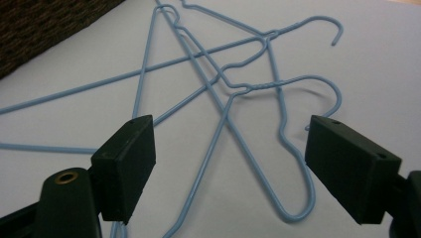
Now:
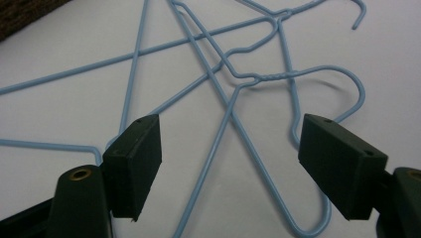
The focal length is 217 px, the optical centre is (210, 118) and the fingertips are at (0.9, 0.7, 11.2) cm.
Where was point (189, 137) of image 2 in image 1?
[189, 139]
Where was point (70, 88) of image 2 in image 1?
[84, 101]
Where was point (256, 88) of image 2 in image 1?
[248, 97]
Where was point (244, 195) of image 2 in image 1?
[239, 187]
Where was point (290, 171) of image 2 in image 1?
[279, 165]
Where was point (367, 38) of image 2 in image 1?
[345, 52]
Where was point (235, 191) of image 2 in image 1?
[231, 184]
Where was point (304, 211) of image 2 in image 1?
[292, 199]
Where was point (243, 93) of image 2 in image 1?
[237, 101]
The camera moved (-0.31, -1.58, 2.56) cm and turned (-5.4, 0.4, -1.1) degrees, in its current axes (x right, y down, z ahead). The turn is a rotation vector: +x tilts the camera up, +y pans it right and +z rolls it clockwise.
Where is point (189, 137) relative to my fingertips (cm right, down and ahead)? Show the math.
In image 1: (189, 139)
Lens distortion: small
With the camera's turn undone = (189, 139) rotated by (5.4, -0.4, 1.1) degrees = (187, 118)
Parallax in y = 118 − 137 = -19 px
Pixels from centre = 118 − 118 = 0 px
Depth = (focal length × move down − pixels from centre × move ahead) ÷ parallax = (217 × (-1.58) − 0 × 2.56) ÷ (-19) = (-342.86 − 0) ÷ (-19) = -342.86 ÷ (-19) = 18.0 cm
Right of the camera = (x − centre x) × depth ÷ focal length = (189 − 210) × 18.0 ÷ 217 = -1.7 cm
Down from the camera = (y − centre y) × depth ÷ focal length = (137 − 118) × 18.0 ÷ 217 = 1.6 cm
From the fingertips = (right, down, depth) − fingertips = (-1.7, 1.6, 18.0) − (0.9, 0.7, 11.2) = (-2.6, 0.9, 6.8) cm
Is that point where the fingertips would close? no
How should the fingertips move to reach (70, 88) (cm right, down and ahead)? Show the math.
In image 1: (84, 101)
Lens distortion: small, but the point shifts too little to triangulate reliably
Estimated depth ≈ 21.9 cm
Right of the camera ≈ -14.3 cm
Down from the camera ≈ -3.1 cm
From the fingertips = (right, down, depth) − fingertips = (-14.3, -3.1, 21.9) − (0.9, 0.7, 11.2) = (-15.2, -3.8, 10.7) cm
Is that point where the fingertips would close? no
